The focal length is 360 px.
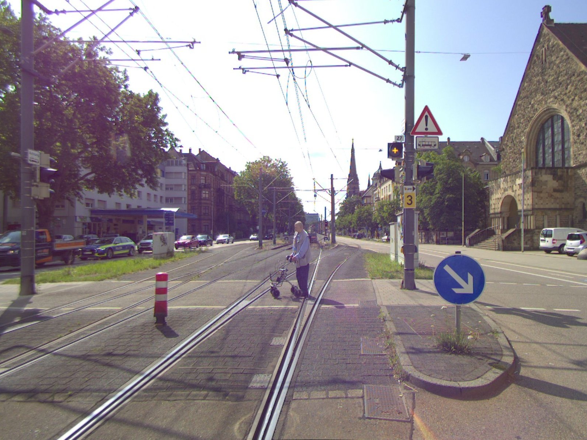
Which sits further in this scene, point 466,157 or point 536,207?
point 466,157

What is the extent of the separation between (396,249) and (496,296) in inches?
334

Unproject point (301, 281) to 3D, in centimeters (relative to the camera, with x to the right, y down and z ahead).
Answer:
(19, 140, 859)

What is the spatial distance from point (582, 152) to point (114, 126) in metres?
42.3

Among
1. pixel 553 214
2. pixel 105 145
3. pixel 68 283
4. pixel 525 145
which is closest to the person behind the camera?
pixel 68 283

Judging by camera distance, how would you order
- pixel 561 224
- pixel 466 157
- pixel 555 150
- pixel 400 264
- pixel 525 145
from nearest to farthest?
pixel 400 264 < pixel 561 224 < pixel 555 150 < pixel 525 145 < pixel 466 157

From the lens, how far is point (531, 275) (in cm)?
1170

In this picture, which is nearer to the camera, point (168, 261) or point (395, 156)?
point (395, 156)

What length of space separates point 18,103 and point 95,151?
111 ft

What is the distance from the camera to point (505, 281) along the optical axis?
402 inches

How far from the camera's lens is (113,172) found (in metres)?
35.9

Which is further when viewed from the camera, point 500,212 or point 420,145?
point 500,212

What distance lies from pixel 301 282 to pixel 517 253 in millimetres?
19395

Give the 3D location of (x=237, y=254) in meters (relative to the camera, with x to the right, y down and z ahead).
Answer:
(-3.19, 1.90, 20.85)

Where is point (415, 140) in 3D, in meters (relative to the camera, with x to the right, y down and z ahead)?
(3.09, -1.94, 8.97)

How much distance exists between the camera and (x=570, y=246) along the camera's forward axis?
22.3 m

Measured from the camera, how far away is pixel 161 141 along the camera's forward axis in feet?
123

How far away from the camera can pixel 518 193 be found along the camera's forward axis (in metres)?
31.2

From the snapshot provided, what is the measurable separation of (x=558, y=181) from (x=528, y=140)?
8239 millimetres

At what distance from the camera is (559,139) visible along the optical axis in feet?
104

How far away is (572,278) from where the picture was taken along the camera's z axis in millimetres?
11283

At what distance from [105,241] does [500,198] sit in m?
34.7

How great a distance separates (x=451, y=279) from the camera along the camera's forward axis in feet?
13.9
